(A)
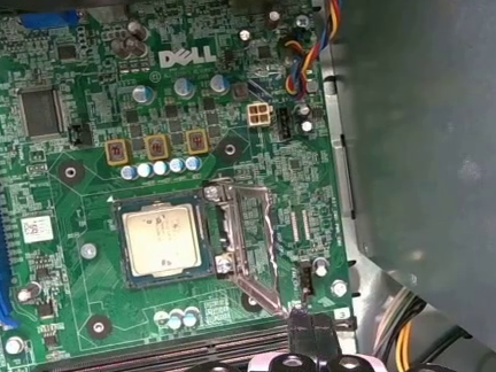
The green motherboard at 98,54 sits 21.9 cm from the camera.
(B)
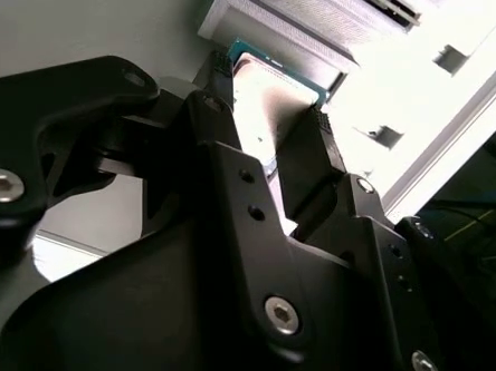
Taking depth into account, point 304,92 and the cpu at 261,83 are 1.6 cm apart.
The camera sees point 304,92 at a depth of 15.5 cm.
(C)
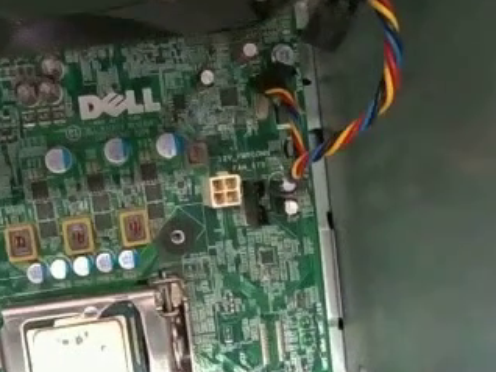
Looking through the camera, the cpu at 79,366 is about 19.5 cm away.
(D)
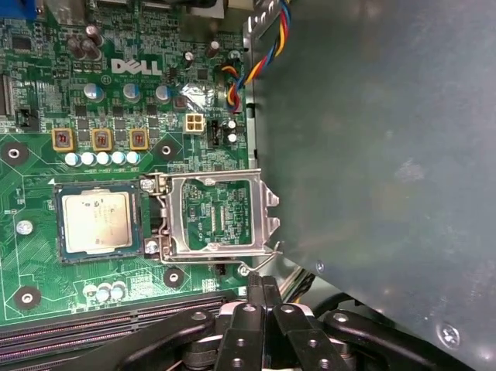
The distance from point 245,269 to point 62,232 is 10.6 cm.
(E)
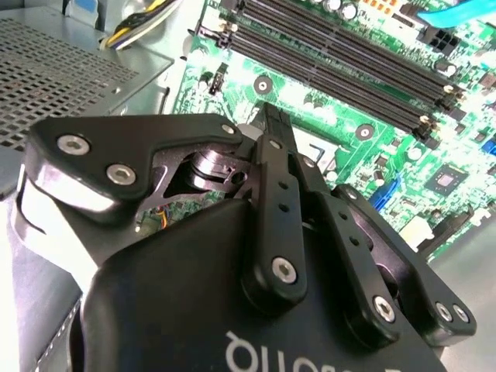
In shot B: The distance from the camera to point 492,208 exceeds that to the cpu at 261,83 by 84.5 cm.
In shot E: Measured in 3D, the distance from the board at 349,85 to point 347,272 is 13.8 cm.
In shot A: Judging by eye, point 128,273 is 22.2 cm from the camera.
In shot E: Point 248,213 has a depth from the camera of 9.4 cm.
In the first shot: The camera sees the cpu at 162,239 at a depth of 21.9 cm.
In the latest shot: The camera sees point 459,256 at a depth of 26.0 cm.
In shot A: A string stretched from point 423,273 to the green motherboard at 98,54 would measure 17.3 cm.
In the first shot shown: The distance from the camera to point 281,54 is 22.2 cm.
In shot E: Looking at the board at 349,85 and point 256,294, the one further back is the board at 349,85.
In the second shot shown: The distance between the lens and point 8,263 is 6.8 cm.
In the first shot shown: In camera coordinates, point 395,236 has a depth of 17.5 cm.
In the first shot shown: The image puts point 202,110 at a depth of 22.2 cm.
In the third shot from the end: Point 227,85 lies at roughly 21.3 cm from the camera.
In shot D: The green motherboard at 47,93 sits 15.7 cm from the camera.
